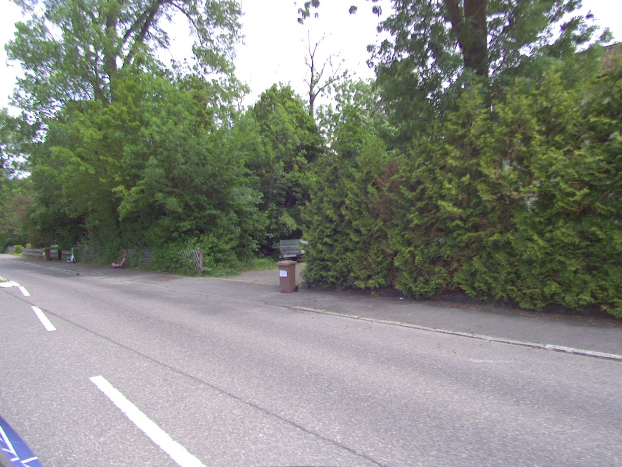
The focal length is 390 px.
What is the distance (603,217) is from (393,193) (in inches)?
165

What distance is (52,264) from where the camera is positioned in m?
25.6

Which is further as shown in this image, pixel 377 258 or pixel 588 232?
pixel 377 258

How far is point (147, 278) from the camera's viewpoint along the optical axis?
53.9 feet

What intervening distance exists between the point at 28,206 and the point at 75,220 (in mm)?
4774

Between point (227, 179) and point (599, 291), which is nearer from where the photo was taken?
point (599, 291)

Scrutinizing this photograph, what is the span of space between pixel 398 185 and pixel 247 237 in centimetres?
1400

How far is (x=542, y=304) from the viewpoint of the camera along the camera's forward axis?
772 centimetres

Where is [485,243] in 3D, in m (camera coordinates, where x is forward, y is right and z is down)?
(8.60, 3.84, 0.20)

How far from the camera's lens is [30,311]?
8078 mm

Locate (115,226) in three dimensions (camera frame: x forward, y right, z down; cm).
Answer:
(2310, -1173, -41)

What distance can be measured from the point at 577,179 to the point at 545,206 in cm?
75

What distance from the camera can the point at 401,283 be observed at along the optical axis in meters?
9.66

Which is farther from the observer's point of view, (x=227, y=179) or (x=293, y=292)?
(x=227, y=179)

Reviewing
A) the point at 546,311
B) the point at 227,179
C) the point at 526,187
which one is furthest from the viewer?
the point at 227,179

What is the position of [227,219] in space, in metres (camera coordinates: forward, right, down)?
(18.24, -3.93, -0.64)

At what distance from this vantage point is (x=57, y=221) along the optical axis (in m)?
27.3

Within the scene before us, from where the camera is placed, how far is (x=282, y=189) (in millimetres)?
28141

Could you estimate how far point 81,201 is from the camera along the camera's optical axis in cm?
2276

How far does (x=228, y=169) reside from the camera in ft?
67.2

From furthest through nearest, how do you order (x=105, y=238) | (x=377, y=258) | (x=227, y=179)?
(x=105, y=238), (x=227, y=179), (x=377, y=258)

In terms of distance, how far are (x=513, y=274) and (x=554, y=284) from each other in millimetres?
742

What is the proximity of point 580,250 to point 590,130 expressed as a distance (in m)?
2.22
